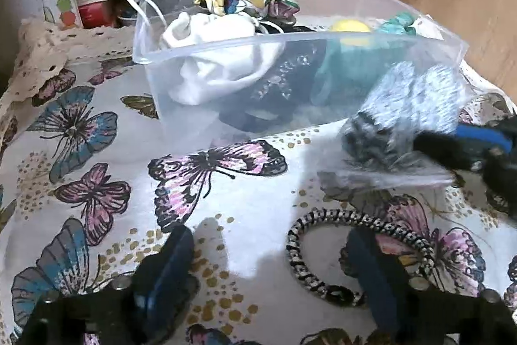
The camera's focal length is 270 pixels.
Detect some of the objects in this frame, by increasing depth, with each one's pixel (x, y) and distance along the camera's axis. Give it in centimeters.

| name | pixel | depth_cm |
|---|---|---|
| black and white bracelet | [339, 295] | 10.3 |
| white cloth | [207, 75] | 12.1 |
| teal cloth | [351, 66] | 15.3 |
| yellow ball | [348, 25] | 22.0 |

